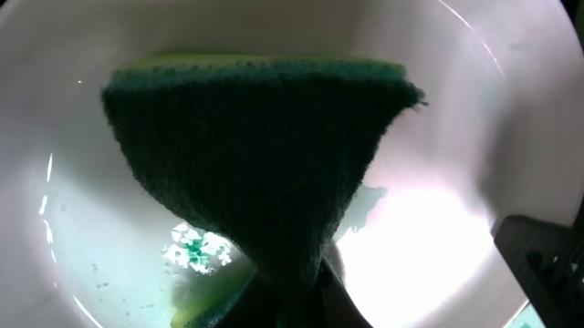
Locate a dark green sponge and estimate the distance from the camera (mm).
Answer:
(255, 145), 81 mm

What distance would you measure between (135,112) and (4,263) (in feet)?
0.200

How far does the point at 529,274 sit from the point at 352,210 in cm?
6.0

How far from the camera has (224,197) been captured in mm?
83

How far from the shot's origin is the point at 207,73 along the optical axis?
78 mm

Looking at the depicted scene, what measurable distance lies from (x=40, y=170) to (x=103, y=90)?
0.103 ft

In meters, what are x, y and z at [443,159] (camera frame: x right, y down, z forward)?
(0.054, -0.002, 0.107)

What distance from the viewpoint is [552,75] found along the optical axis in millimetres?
90

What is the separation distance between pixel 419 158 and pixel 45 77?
114mm

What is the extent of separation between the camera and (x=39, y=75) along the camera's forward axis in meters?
0.074

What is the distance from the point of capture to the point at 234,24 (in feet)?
0.260

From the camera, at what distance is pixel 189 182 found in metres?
0.085

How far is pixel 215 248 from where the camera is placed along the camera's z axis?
10.3cm

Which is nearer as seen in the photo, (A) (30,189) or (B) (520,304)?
(A) (30,189)

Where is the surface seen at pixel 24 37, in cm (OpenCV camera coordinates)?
(-6.4, -3.0, 6.9)

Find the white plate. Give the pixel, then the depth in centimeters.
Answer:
[429,219], 11.5 centimeters

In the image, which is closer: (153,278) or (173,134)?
(173,134)

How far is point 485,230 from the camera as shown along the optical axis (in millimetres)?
120
